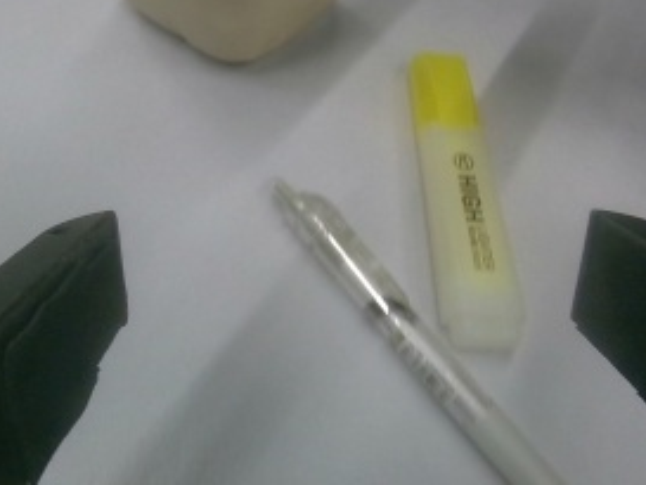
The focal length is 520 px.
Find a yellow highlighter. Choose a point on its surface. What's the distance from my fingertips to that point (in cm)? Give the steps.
Where the fingertips would meet: pixel (342, 235), depth ≈ 11.4 cm
Yellow highlighter: pixel (481, 306), depth ≈ 15.4 cm
Ahead = object depth − fingertip depth = 15.4 − 11.4 = 4.0 cm
Right of the fingertips ≈ 4.5 cm
Down from the fingertips ≈ 2.4 cm
Straight-line distance = √(ahead² + right² + down²) = √(4.0² + 4.5² + 2.4²) = 6.5 cm
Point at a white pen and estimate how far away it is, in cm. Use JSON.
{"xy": [318, 221], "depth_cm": 17.0}
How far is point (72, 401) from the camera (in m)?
0.073
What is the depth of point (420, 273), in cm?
17.3
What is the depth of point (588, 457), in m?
0.147
